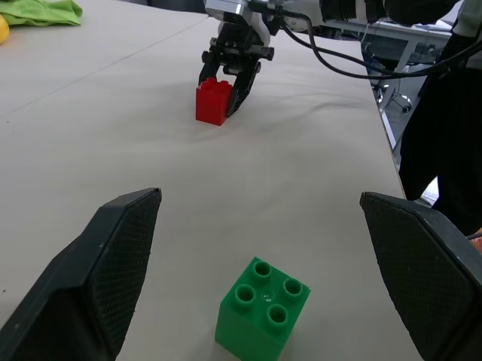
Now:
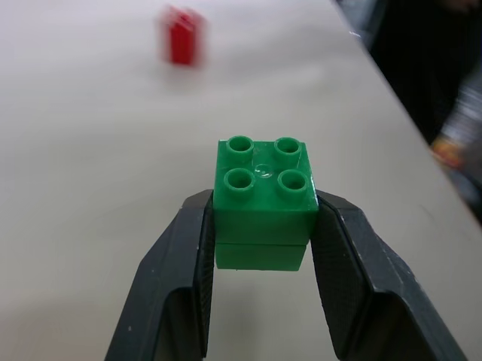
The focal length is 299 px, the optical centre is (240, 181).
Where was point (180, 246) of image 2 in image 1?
on the gripper
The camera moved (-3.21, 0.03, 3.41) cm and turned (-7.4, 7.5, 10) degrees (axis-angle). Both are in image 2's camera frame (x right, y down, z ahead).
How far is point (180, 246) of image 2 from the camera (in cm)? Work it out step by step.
Match in image 1: it moves with the camera, so can't triangulate
Depth ~ 6.8 cm
